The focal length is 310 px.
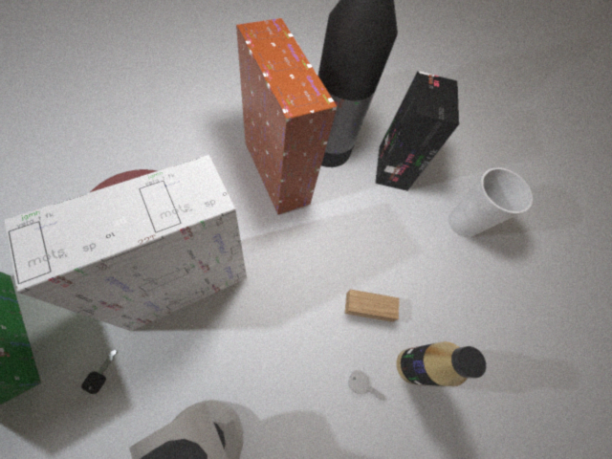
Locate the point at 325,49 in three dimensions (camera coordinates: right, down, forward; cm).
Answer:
(2.5, -23.2, 40.0)

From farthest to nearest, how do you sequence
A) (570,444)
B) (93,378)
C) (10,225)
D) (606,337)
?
(606,337)
(570,444)
(93,378)
(10,225)

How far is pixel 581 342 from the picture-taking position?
0.49 metres

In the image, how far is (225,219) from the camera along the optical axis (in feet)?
0.92

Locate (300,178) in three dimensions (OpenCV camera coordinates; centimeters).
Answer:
(-0.7, -7.3, 44.4)

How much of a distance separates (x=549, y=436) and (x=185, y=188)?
0.56m

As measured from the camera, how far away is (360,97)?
1.418 ft

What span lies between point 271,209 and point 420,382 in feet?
1.08

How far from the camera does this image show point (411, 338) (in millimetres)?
460

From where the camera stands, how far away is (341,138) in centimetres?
50.4

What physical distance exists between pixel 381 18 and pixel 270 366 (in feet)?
1.47

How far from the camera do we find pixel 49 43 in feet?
2.03

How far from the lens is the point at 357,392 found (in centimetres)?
41.7

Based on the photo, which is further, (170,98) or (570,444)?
(170,98)

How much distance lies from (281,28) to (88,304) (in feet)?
1.24

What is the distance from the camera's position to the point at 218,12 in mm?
725

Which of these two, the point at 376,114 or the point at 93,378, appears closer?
the point at 93,378
